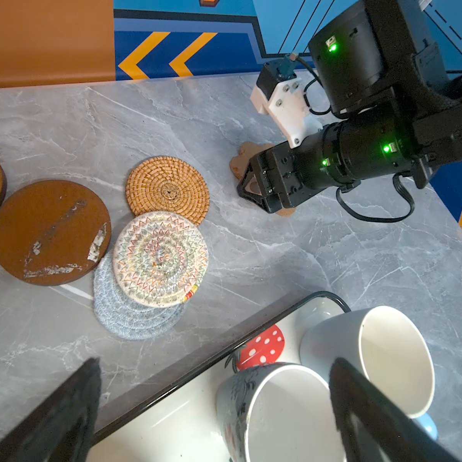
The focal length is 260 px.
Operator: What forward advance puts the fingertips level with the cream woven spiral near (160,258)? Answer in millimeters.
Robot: 186 mm
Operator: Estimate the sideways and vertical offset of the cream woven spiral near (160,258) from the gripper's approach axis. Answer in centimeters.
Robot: left by 6 cm, then down by 7 cm
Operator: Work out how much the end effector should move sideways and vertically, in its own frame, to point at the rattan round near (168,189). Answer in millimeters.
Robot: left by 59 mm, then down by 23 mm
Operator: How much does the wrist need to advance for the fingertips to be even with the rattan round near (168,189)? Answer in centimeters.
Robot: 26 cm
